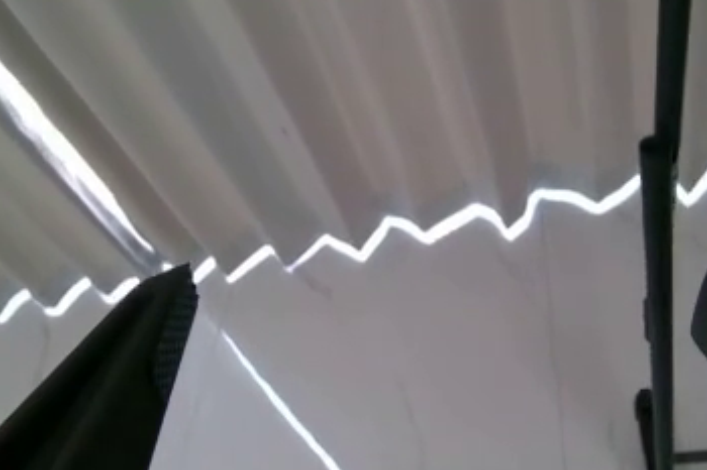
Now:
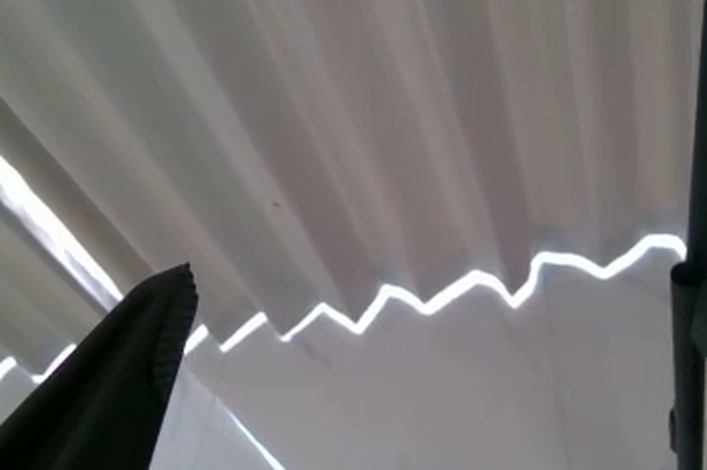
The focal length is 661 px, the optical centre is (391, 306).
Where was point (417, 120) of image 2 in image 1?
[419, 51]
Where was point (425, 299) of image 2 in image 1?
[425, 228]
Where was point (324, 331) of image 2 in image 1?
[327, 262]
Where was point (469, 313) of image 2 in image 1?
[467, 245]
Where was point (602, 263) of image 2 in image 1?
[596, 198]
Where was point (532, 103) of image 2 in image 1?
[530, 36]
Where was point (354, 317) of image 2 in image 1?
[357, 246]
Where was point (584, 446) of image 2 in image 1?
[573, 367]
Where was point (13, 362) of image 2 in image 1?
[27, 294]
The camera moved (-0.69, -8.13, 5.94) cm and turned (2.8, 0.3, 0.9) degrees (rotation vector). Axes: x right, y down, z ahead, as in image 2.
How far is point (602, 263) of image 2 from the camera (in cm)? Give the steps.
Match in image 1: (596, 198)
Lens distortion: small
Without the rotation = (596, 198) rotated by (-2.8, -0.3, -0.9) degrees = (589, 228)
Disparity in y = 228 - 263 = -35 px
Pixels from centre = 228 - 306 = -78 px
Depth = (focal length · move down - pixels from centre · move ahead) / disparity = (661 · (-8.13) - (-78) · 5.94) / (-35) = (-5373.93 - (-463.32)) / (-35) = -4910.61 / (-35) = 140.3 cm
